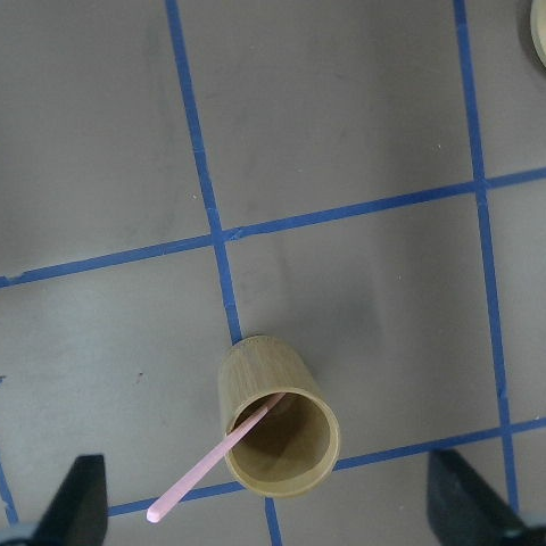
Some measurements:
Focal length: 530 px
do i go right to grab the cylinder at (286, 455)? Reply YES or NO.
YES.
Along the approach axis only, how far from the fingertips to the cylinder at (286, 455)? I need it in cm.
24.6 centimeters.
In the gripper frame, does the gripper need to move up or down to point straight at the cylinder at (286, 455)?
Down.
